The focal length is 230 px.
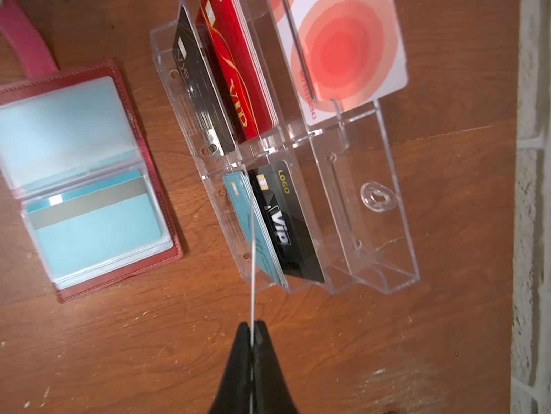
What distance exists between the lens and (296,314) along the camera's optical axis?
0.812 ft

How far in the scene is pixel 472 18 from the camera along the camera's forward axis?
0.261 m

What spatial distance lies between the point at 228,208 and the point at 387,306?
0.693 ft

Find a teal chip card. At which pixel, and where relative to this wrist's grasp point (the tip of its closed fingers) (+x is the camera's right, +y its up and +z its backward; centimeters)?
(264, 241), offset (0.2, 2.6, -7.0)

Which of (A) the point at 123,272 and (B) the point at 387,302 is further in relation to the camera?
(B) the point at 387,302

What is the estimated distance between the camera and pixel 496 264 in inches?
12.63

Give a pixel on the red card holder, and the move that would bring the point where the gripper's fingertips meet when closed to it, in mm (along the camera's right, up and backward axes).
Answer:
(149, 168), offset (-96, 79, -91)

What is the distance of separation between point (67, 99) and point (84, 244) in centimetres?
10.3

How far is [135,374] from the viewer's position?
0.683 ft

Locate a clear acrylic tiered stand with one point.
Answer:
(374, 233)

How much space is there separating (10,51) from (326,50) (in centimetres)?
22.0

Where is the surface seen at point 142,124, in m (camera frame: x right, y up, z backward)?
(-0.111, 0.064, -0.181)

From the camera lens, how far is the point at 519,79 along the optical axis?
0.951 feet

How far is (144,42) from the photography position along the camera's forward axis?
0.172 metres

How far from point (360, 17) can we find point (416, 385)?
377 mm

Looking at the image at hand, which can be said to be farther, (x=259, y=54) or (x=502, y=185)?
(x=502, y=185)

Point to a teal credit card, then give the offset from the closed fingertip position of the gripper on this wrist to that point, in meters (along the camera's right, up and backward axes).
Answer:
(102, 229), offset (-0.128, 0.032, -0.078)

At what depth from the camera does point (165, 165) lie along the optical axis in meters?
0.190

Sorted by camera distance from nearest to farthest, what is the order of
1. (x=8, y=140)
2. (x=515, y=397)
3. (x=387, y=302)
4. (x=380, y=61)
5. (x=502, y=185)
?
(x=380, y=61)
(x=8, y=140)
(x=387, y=302)
(x=502, y=185)
(x=515, y=397)

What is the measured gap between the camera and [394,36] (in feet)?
0.362

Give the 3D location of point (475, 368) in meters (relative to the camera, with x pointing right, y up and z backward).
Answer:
(0.259, -0.197, -0.339)
